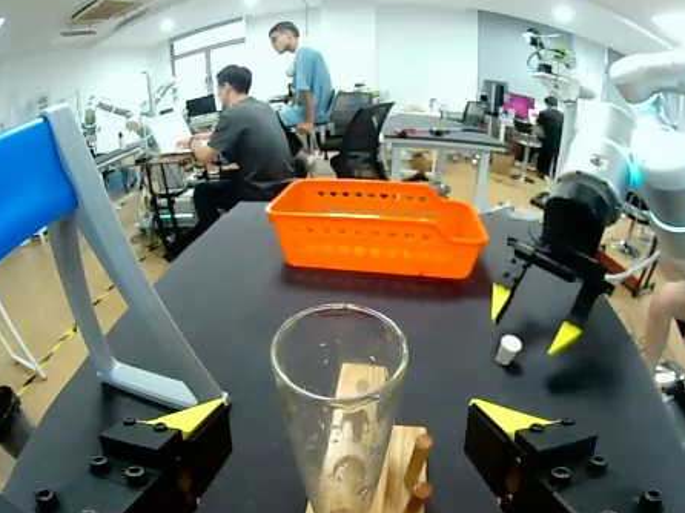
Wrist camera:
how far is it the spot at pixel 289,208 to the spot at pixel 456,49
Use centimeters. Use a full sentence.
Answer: Taking depth into account, the spot at pixel 289,208 and the spot at pixel 456,49 are 516.6 cm apart.
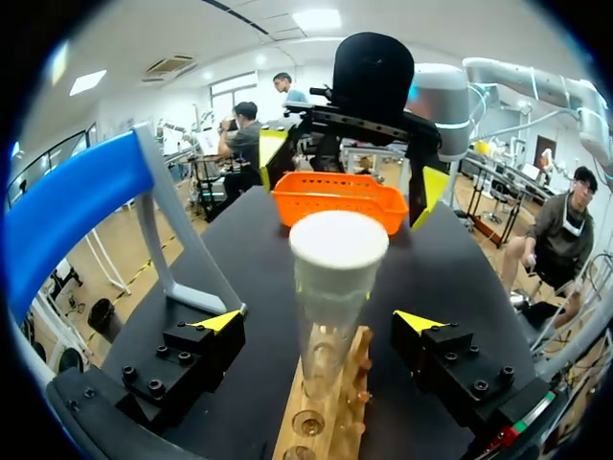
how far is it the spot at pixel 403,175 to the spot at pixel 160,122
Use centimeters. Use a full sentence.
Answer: Taking depth into account, the spot at pixel 403,175 and the spot at pixel 160,122 are 280.5 cm apart.
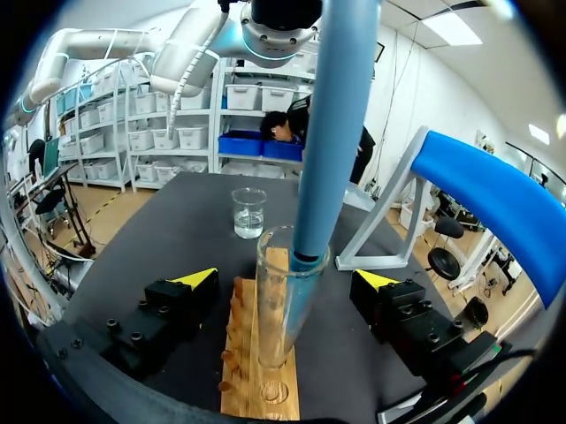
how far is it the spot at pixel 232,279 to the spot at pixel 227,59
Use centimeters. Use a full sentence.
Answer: Taking depth into account, the spot at pixel 232,279 and the spot at pixel 227,59 are 182.2 cm apart.
